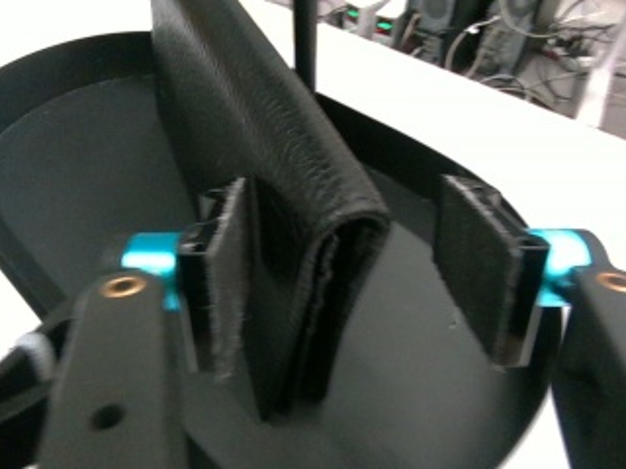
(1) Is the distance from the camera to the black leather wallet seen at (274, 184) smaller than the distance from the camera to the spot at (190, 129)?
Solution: yes
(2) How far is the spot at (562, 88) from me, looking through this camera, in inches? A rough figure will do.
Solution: It's 57 inches away.
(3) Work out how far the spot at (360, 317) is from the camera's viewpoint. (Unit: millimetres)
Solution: I'd say 166 millimetres.
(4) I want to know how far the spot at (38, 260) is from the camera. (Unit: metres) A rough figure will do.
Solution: It's 0.18 metres away.
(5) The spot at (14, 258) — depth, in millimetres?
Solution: 179 millimetres from the camera.
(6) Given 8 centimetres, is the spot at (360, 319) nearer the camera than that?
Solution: no
